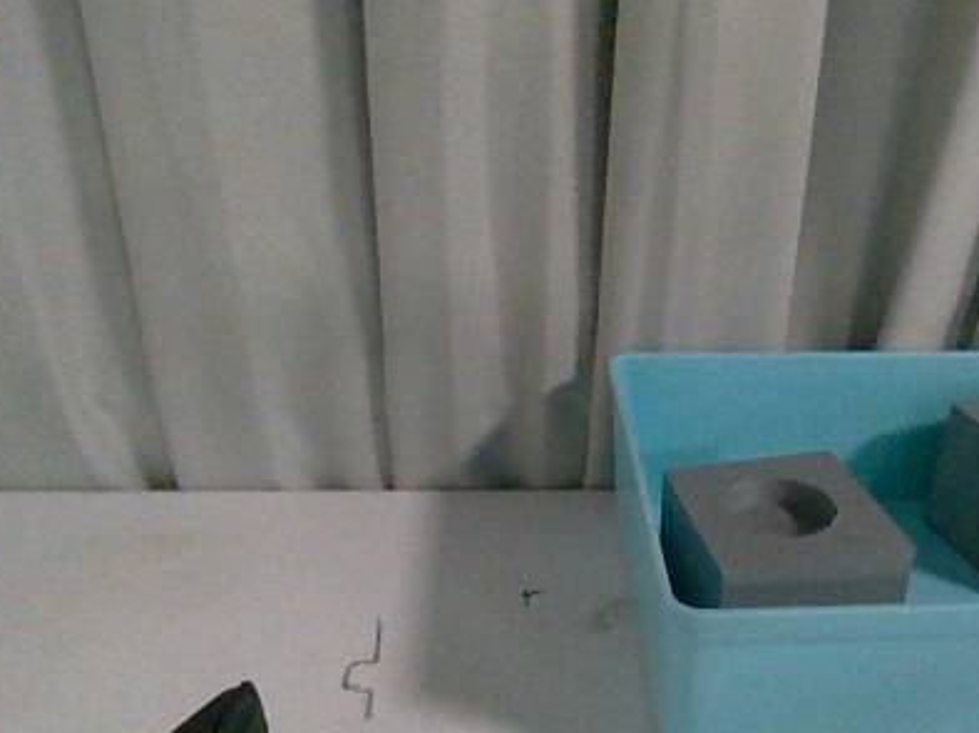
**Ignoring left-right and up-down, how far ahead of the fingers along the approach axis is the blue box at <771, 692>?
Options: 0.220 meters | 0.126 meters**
0.220 meters

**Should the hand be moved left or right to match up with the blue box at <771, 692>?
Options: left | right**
right

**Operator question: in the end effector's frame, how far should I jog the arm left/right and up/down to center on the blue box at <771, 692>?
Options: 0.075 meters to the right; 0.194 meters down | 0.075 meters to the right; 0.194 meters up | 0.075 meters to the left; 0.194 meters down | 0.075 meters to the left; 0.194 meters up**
0.075 meters to the right; 0.194 meters down

